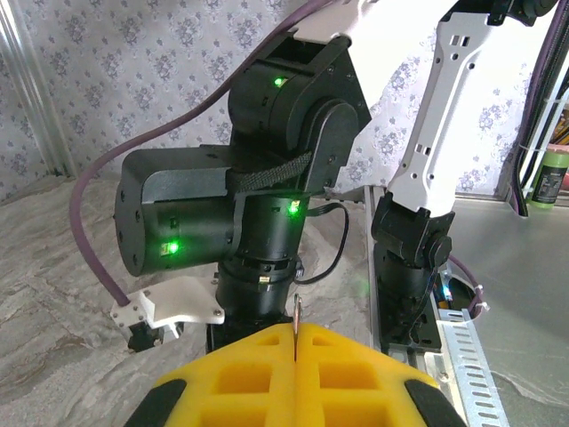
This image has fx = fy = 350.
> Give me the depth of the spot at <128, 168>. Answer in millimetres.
185 millimetres
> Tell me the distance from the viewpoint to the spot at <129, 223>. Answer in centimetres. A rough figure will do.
19 centimetres
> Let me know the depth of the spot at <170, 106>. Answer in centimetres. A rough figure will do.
74 centimetres
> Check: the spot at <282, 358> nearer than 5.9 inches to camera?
yes
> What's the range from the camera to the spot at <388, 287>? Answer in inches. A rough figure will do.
18 inches
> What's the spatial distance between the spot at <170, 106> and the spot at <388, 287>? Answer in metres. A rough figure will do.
0.58 metres
